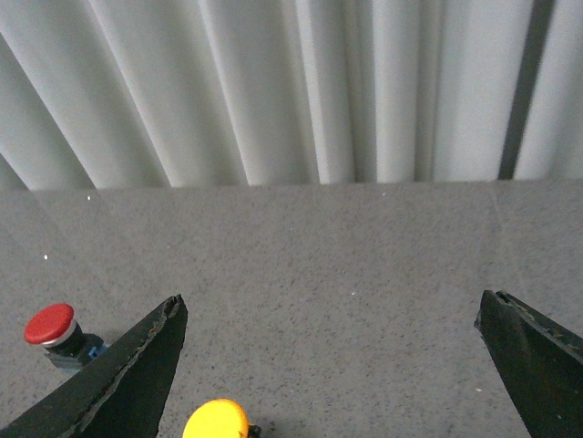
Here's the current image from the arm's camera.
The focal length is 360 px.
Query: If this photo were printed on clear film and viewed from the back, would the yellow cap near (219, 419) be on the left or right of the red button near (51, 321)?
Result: left
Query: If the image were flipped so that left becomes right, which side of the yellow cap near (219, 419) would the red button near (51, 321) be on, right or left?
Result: right
